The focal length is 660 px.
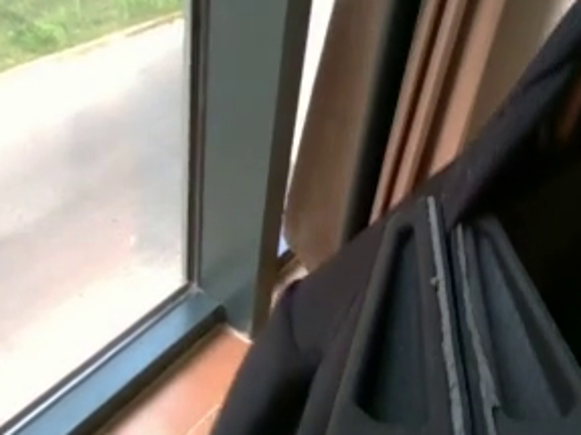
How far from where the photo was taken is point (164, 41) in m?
1.141

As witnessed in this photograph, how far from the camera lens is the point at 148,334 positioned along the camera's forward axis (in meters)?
1.398

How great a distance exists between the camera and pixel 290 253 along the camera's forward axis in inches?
62.92

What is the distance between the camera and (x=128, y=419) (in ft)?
4.251

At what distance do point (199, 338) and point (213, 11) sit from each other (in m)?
0.705

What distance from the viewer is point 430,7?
1.091m

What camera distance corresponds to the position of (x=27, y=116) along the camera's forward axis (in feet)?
3.325

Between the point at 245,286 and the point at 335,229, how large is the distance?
0.226 meters

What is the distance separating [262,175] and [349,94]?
21.9 centimetres

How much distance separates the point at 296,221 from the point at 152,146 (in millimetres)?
383

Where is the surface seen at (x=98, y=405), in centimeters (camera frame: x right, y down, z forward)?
(-35.1, 35.1, 125.9)

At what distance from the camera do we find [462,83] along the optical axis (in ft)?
3.886

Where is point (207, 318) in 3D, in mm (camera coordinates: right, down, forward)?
(-175, 223, 1463)

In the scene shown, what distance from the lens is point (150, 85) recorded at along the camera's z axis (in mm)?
1161

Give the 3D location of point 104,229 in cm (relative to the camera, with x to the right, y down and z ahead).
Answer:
(-32.8, 2.4, 123.7)

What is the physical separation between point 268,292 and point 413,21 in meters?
0.641

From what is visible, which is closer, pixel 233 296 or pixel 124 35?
pixel 124 35

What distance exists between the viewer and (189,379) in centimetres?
138.3

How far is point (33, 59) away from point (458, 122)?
2.365 feet
